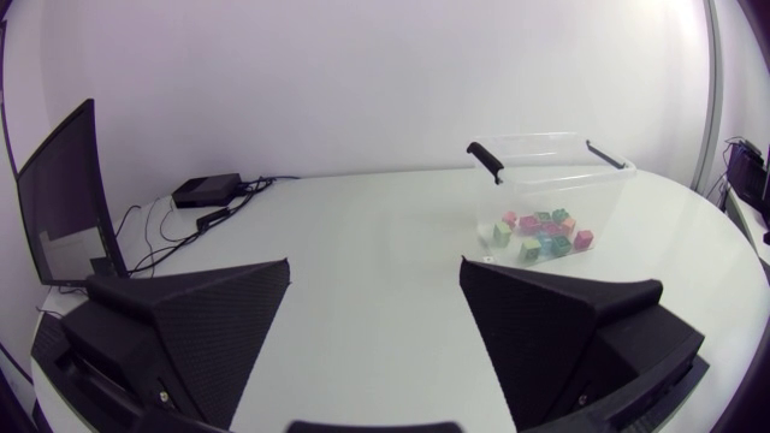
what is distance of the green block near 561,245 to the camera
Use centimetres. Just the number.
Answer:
37.4
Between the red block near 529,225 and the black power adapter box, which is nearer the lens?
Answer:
red block
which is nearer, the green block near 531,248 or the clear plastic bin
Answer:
clear plastic bin
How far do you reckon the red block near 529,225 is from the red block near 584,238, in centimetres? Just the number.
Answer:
16.5
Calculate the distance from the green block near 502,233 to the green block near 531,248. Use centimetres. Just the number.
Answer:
5.3
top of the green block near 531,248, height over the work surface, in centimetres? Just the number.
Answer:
7.0
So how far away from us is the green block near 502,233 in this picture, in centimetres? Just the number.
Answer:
38.1
